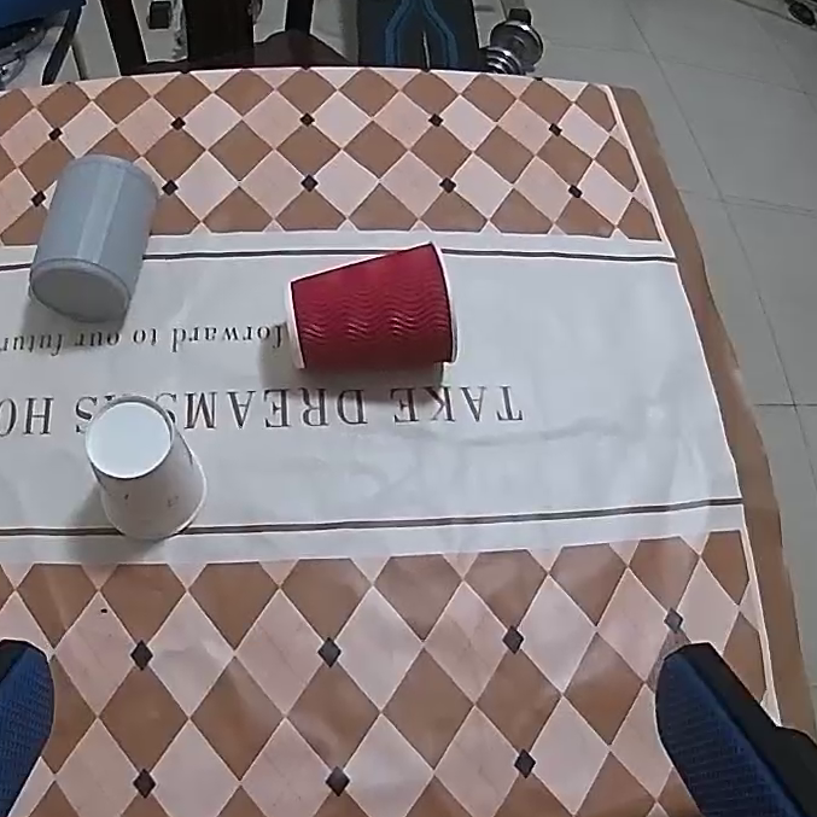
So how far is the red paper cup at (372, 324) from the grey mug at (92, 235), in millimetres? 205 millimetres
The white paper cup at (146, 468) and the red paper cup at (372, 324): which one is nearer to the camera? the white paper cup
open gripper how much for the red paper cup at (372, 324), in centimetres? 10.6 centimetres
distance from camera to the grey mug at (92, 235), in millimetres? 484 millimetres
